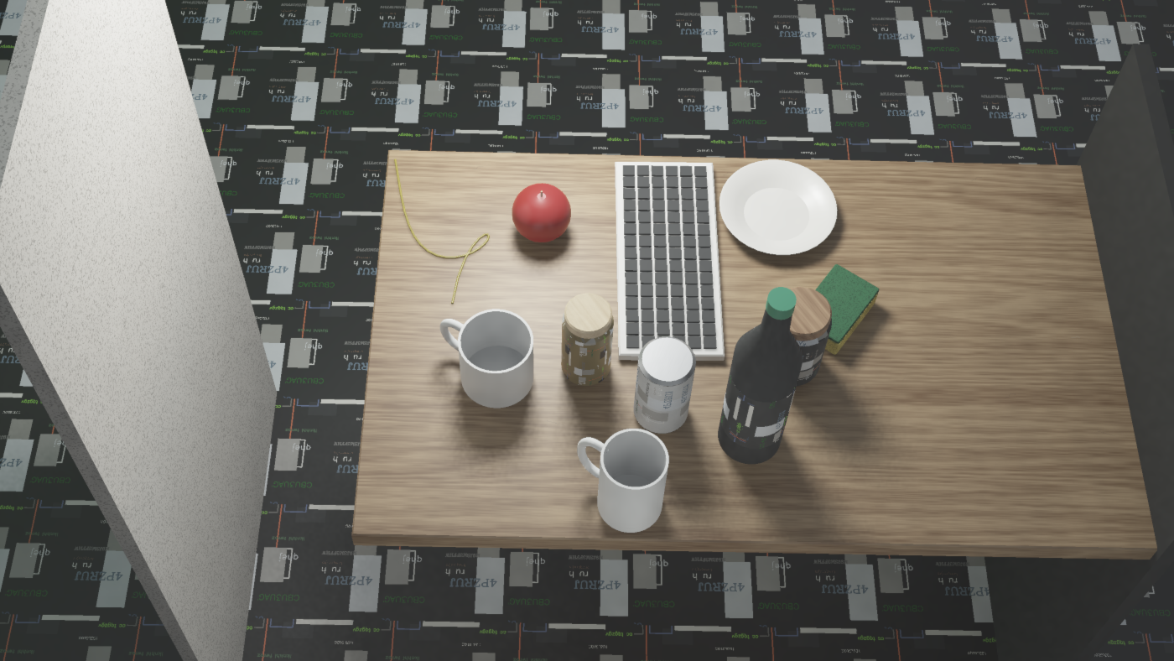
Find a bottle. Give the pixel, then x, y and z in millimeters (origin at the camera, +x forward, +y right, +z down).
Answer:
[761, 384], at (1707, 190, 59)

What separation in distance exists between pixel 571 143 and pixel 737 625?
1.002 meters

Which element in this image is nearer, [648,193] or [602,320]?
[602,320]

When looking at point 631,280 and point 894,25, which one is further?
point 894,25

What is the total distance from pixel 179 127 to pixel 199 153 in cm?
11.8

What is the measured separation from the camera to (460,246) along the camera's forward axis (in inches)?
79.56

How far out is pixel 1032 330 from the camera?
1.975 meters

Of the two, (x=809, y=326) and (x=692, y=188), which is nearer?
(x=809, y=326)

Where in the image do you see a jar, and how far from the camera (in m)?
(587,339), 1.824 m

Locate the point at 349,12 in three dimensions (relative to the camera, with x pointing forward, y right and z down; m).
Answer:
(3.150, -0.477, -0.639)

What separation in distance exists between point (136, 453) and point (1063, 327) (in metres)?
1.140

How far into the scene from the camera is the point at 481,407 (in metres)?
1.896

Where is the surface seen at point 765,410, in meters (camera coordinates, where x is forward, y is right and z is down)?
(1.753, 0.199, 0.089)

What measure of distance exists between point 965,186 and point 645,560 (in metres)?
0.826

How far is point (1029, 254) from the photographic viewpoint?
80.17 inches

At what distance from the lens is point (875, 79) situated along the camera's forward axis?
3.091 meters

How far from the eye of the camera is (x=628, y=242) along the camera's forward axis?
2.009 metres

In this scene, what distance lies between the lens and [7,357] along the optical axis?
2705mm

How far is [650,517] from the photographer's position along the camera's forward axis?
1796 mm
